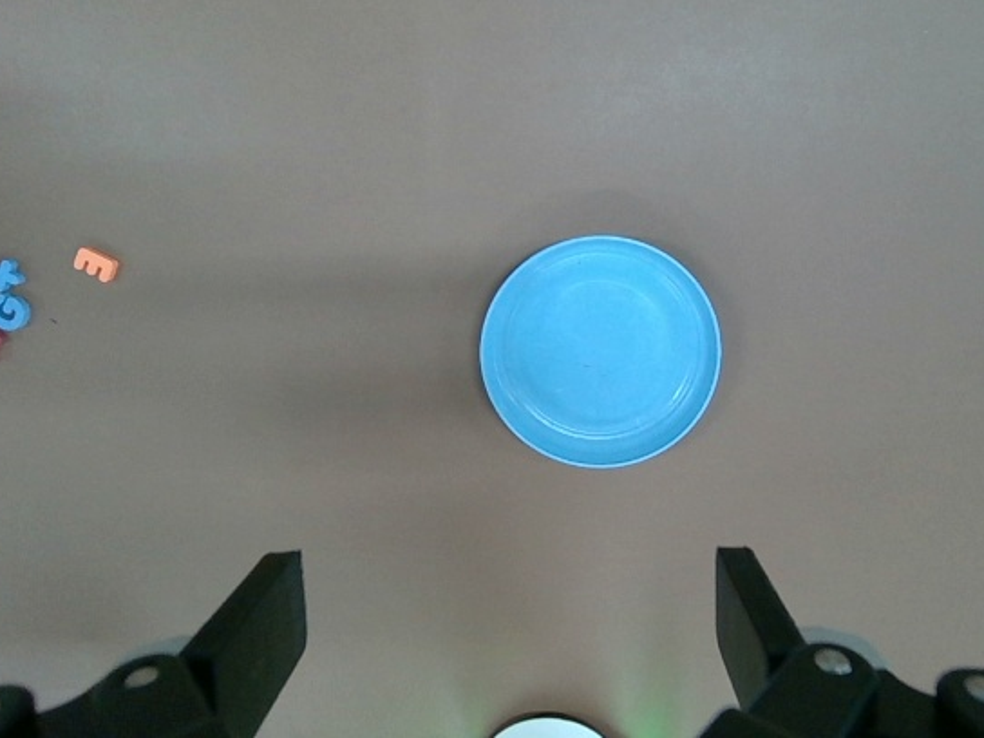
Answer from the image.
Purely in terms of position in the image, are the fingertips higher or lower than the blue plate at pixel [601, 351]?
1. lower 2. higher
1.

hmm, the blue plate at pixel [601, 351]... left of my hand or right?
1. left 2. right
2.

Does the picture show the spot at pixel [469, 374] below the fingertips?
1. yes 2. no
2.

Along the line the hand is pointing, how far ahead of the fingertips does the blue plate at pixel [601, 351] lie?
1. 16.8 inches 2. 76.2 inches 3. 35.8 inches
1.

